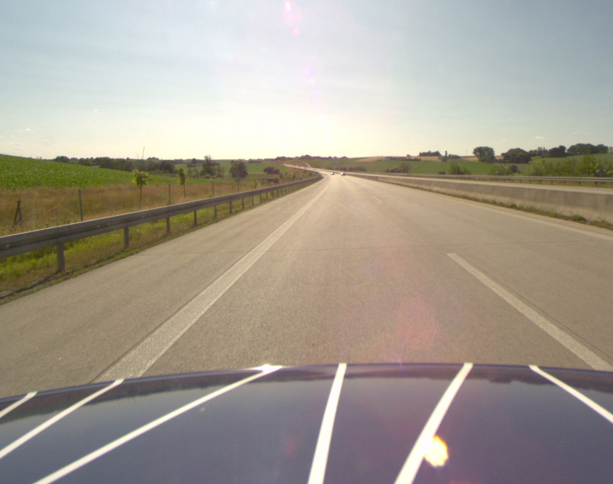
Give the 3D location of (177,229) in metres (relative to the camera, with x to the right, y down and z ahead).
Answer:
(-4.18, -0.49, 12.86)

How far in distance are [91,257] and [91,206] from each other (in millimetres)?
24508

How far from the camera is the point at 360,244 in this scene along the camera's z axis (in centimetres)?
857

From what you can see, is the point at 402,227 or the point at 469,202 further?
the point at 469,202

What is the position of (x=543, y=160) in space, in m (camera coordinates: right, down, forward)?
(32.77, -11.02, 47.14)

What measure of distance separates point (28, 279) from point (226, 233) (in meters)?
4.80

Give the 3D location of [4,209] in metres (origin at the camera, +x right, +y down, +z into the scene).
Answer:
(-17.59, -2.07, 23.80)

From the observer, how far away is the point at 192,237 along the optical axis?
10834 millimetres

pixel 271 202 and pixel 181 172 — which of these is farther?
pixel 181 172

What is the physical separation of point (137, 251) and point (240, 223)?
181 inches

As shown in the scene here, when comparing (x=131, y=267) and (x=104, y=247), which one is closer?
(x=131, y=267)

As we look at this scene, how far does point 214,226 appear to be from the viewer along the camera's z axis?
508 inches

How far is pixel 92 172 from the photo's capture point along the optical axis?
229 ft

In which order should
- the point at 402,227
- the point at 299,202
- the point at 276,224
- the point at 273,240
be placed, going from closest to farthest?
the point at 273,240 → the point at 402,227 → the point at 276,224 → the point at 299,202

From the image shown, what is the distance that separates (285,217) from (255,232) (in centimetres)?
342

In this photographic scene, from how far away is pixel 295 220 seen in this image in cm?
1362

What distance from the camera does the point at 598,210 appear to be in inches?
355

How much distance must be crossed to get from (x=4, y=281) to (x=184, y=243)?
3495 mm

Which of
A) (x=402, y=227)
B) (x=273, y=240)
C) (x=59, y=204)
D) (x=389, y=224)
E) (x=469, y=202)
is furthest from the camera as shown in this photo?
(x=59, y=204)

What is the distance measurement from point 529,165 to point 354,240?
4865 centimetres

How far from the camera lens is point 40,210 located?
25524mm

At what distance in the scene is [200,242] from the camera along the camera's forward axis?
33.3 feet

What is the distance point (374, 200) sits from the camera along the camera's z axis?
67.4 ft
